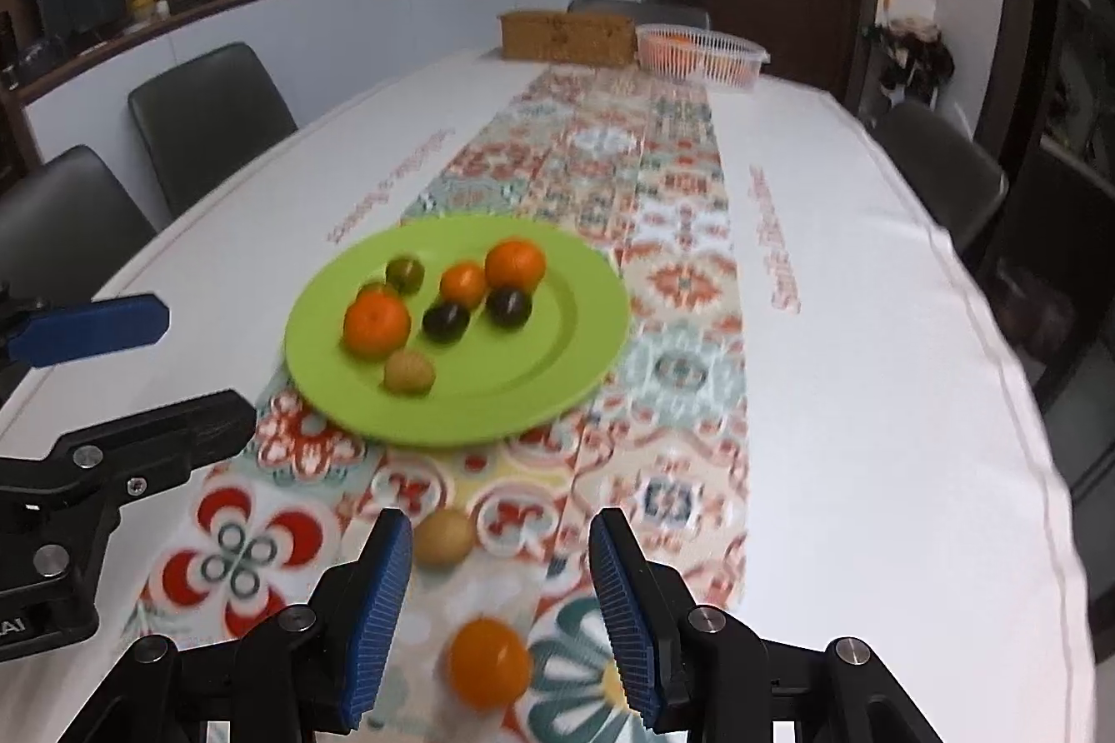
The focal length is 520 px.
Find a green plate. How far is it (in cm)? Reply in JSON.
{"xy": [500, 383], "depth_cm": 29.4}
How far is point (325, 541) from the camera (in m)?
0.236
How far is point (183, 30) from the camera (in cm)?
78.5
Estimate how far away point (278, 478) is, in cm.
26.2
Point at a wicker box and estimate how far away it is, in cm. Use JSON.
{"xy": [532, 33], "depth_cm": 82.9}
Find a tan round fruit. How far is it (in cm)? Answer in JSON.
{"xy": [444, 537], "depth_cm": 21.2}
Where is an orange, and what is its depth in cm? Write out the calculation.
Position in the image: (375, 326)
Edge pixels: (371, 358), (382, 291)
Apparent size = sqrt((382 - 371)^2 + (358 - 291)^2) = 68 px
True size ≈ 4.0 cm
Distance = focal length * true size / apparent size = 520 * 4.0 / 68 = 30.6 cm
